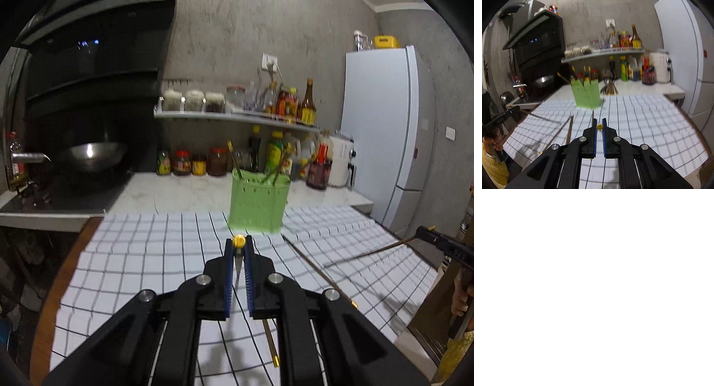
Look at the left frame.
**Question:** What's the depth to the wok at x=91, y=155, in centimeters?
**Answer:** 61.3

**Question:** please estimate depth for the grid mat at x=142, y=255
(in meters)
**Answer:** 0.315

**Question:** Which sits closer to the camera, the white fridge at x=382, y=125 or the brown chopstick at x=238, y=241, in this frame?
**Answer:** brown chopstick

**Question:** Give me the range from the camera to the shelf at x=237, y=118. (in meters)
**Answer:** 0.695

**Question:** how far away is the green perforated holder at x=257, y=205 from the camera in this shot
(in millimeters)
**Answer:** 429

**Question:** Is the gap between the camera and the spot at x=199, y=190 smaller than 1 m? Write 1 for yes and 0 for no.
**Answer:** 1

